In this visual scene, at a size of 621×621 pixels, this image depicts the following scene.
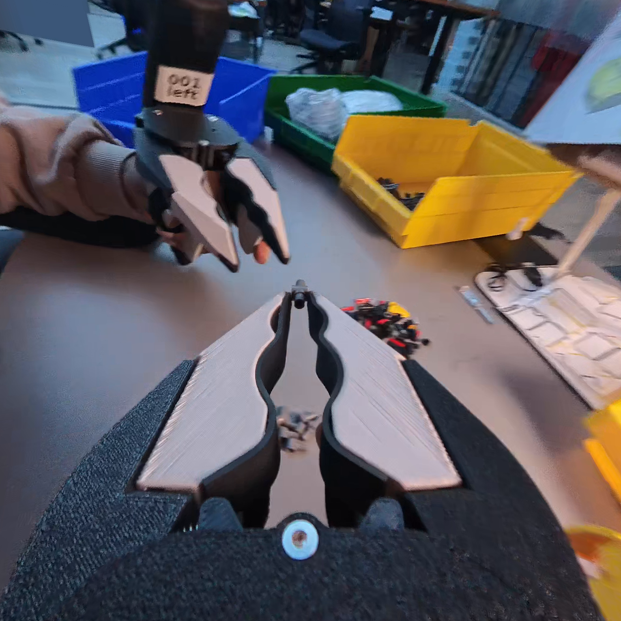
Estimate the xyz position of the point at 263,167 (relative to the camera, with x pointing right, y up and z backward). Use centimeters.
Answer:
(-3.9, 11.4, -27.0)

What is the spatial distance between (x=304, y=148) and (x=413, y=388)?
594mm

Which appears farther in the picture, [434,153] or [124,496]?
[434,153]

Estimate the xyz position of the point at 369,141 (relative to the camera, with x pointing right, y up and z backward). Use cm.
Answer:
(9.2, 26.6, -53.7)

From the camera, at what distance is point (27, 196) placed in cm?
32.2

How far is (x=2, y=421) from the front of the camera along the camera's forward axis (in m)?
0.211

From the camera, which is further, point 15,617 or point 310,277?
point 310,277

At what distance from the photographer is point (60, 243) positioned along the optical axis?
1.149ft

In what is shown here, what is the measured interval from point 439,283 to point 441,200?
98 mm

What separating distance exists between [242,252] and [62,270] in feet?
0.596

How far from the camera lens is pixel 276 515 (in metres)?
0.198

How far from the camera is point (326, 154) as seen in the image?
559mm

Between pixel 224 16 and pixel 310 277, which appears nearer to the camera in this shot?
pixel 224 16

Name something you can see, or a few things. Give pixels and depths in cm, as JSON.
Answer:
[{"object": "grey table", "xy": [92, 344], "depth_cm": 26.6}]

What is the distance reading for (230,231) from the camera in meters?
0.211

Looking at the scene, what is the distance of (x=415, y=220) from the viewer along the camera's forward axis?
1.358 ft

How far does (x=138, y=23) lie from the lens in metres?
2.570
